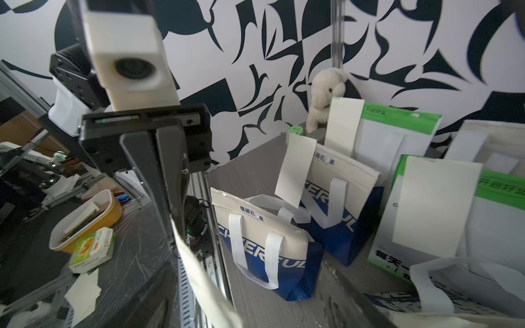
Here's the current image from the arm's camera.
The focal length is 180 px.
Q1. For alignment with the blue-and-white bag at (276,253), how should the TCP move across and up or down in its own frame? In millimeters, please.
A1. Right 36 mm, down 163 mm.

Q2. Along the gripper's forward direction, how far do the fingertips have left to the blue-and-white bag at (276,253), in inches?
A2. 5.7 in.

